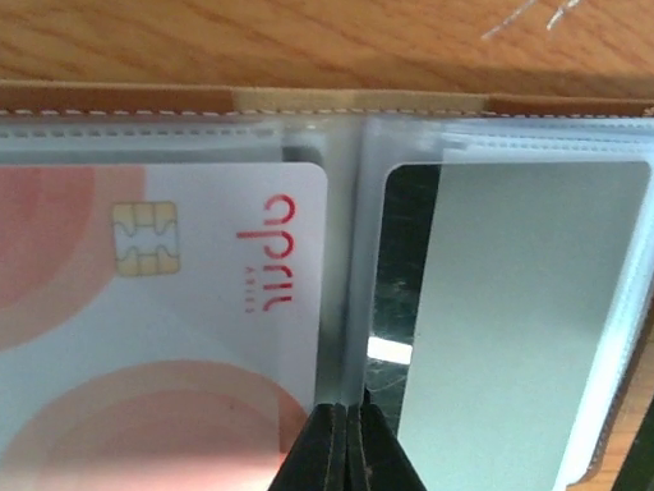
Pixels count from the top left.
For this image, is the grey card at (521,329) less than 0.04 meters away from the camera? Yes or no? No.
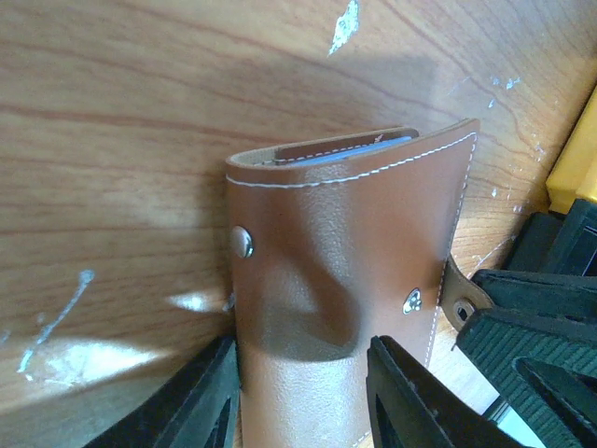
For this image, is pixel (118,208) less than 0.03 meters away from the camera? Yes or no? No.
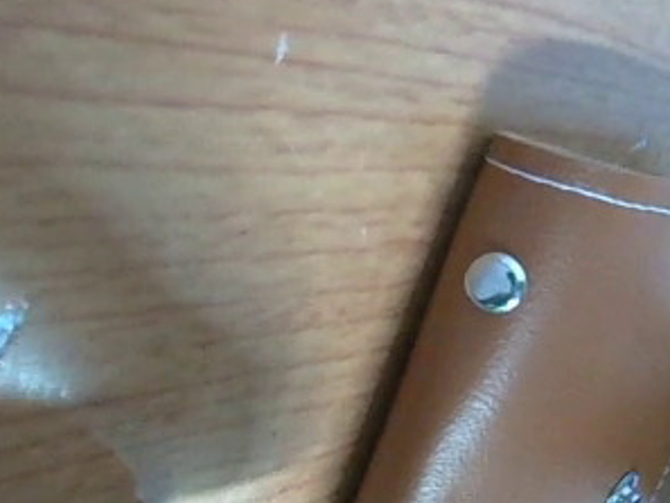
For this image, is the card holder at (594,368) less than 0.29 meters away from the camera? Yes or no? Yes.
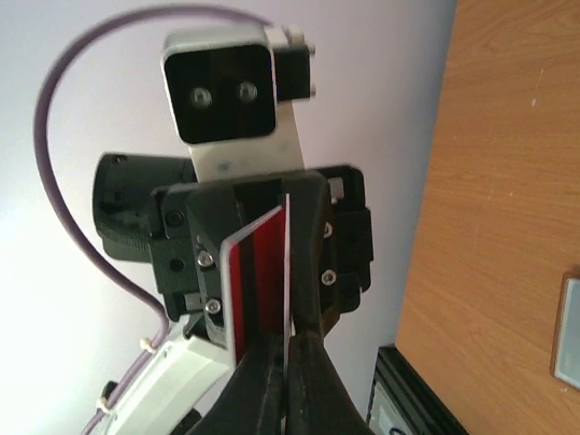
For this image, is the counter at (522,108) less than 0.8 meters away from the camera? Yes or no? Yes.
